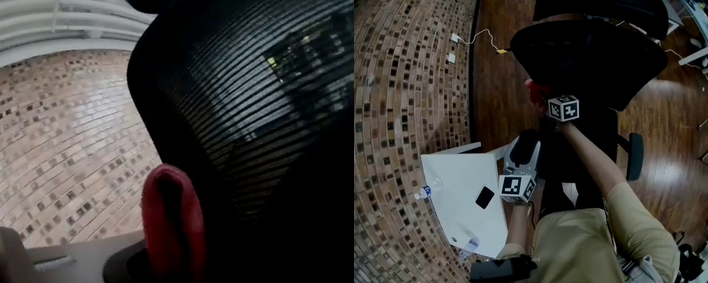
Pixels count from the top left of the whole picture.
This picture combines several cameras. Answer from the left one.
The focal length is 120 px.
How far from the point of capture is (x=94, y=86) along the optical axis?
105.0cm

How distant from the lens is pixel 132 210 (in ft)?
2.566

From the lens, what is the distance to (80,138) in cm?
79.1

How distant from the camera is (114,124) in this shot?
1026 mm

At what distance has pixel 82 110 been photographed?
0.882m

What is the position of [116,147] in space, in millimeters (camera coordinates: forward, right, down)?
(945, -477, 35)

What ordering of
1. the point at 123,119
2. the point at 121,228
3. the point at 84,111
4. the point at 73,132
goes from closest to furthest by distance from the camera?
the point at 121,228 → the point at 73,132 → the point at 84,111 → the point at 123,119

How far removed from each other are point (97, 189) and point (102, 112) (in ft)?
2.072

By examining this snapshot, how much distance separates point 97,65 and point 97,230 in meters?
1.550

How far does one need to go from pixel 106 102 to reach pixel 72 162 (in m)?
0.603

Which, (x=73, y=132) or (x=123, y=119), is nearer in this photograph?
(x=73, y=132)

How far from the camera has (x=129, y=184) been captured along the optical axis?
867mm

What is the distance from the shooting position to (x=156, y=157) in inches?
44.96

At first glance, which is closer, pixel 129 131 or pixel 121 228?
pixel 121 228

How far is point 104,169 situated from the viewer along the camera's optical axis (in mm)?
806

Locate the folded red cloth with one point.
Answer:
(173,236)

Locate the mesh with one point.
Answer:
[293, 105]

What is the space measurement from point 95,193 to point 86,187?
77mm

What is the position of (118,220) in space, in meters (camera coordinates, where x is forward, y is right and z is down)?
(0.690, -0.407, 0.513)
